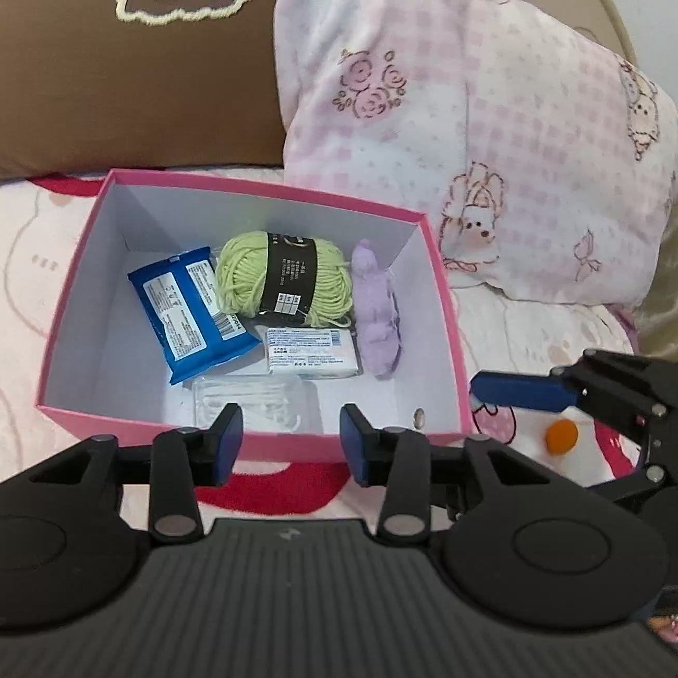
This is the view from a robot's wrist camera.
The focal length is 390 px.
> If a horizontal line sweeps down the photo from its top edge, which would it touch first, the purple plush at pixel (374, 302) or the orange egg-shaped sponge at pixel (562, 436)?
the purple plush
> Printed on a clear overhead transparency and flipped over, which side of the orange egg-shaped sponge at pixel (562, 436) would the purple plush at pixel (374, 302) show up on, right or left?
right
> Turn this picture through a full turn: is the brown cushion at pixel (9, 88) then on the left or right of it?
left
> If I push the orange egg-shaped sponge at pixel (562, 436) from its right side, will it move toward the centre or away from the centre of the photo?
toward the centre
